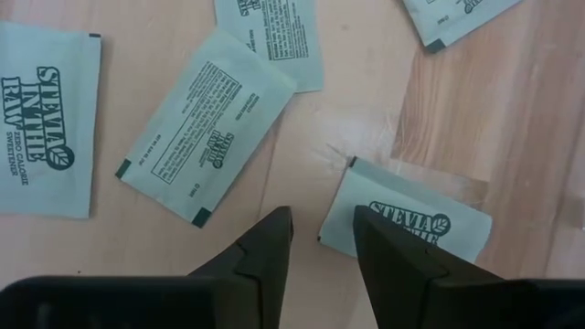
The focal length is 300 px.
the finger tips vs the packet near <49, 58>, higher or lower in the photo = lower
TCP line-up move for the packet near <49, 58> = 3.6 in left / 2.2 in up
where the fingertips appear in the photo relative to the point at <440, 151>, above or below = below
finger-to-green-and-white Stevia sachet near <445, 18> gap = 3.5 in
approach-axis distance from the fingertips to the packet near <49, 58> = 0.4 in
